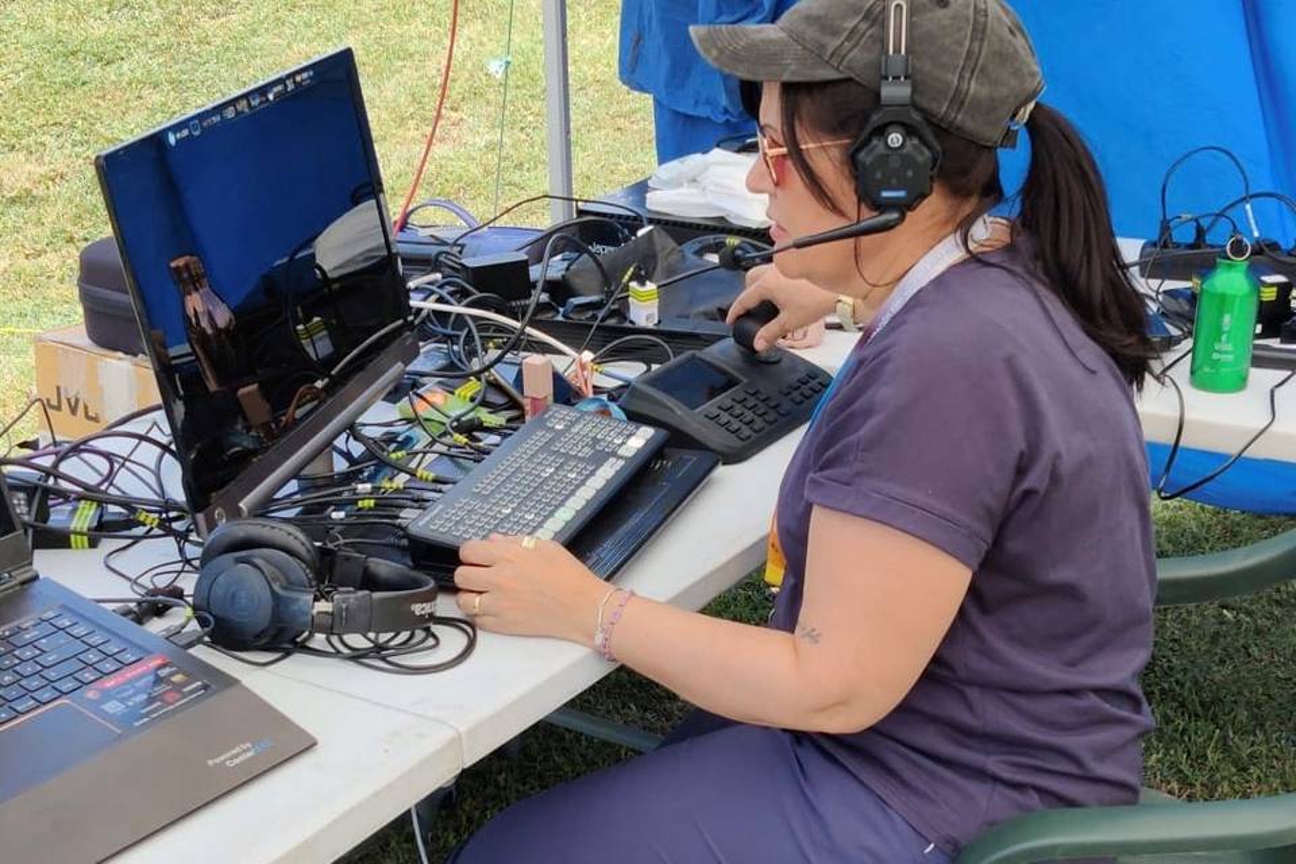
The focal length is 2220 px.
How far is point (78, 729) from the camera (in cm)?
182.1
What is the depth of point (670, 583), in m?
2.092
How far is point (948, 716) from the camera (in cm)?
197.7
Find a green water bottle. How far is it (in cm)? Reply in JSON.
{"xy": [1226, 323], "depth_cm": 246.3}
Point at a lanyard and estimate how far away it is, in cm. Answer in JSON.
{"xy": [907, 292], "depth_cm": 198.8}
